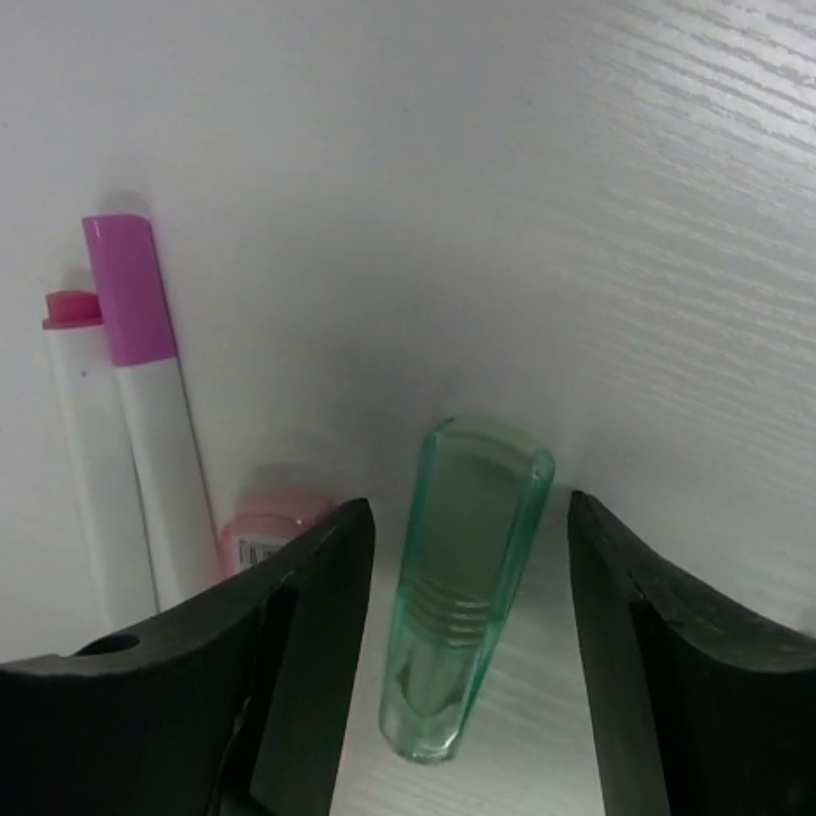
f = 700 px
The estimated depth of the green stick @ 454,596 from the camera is 15.1cm.
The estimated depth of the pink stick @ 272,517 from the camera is 15.0cm.
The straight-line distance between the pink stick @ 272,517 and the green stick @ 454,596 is 4.3cm.
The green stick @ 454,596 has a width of 2.5cm.
